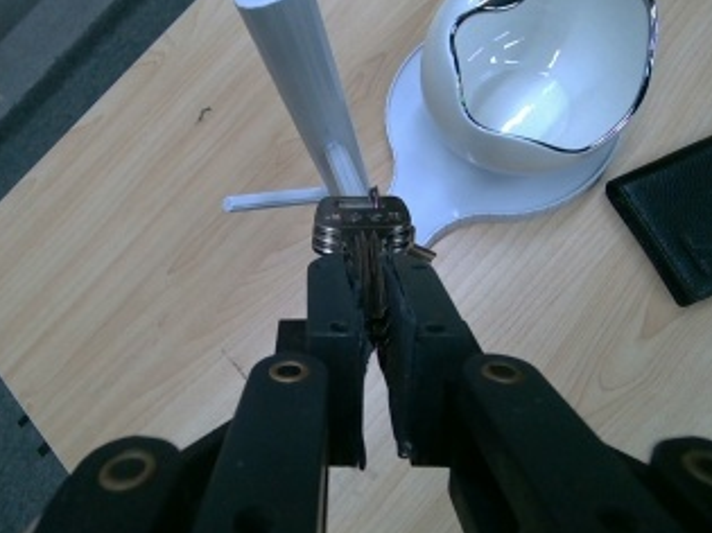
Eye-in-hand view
| camera depth of the white bowl at (545, 73) | 36.7cm |
| the stand at (308, 98) depth | 14.3cm |
| the spot at (586, 351) depth from viewpoint | 33.3cm |
| viewer distance to the spot at (541, 308) | 34.3cm |
| distance to the spot at (105, 71) minus distance to the spot at (414, 405) | 110.7cm |
| distance from camera to the spot at (491, 387) | 7.2cm |
| the spot at (270, 466) camera range | 5.6cm |
